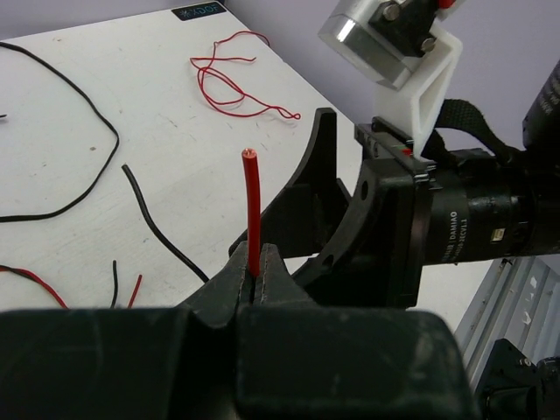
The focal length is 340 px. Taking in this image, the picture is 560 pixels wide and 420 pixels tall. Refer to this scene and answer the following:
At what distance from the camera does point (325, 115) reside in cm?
20.5

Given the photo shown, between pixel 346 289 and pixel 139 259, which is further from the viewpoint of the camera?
pixel 139 259

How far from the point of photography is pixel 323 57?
0.63 metres

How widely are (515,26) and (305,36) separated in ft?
1.08

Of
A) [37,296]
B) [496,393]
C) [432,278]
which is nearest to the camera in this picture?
[37,296]

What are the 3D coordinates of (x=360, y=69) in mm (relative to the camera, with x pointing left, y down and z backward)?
(-38, -64, -152)

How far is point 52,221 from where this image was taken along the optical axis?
1.190 ft

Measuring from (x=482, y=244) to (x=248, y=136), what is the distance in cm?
39.6

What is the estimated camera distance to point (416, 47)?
5.42 inches

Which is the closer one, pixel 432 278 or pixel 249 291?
pixel 249 291

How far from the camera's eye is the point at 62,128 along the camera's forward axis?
424mm

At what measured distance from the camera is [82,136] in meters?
0.43

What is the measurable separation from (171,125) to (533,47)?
488 mm

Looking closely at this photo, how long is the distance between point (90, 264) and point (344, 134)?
17.11 inches

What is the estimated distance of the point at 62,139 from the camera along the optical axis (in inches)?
16.39

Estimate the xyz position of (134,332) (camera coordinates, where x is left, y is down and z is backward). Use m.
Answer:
(0.014, 0.012, -0.034)

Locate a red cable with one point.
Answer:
(252, 210)

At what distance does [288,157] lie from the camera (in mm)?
520
